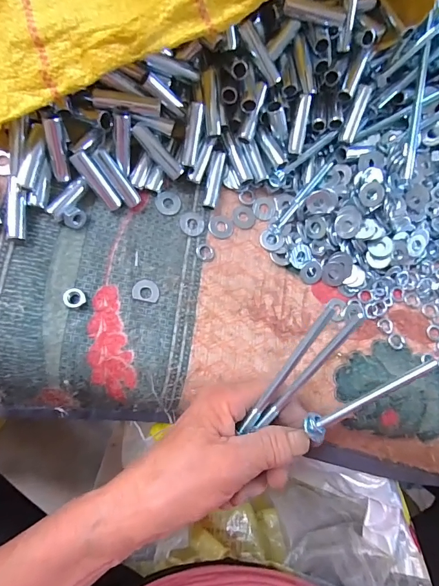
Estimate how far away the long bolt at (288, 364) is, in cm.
22.6
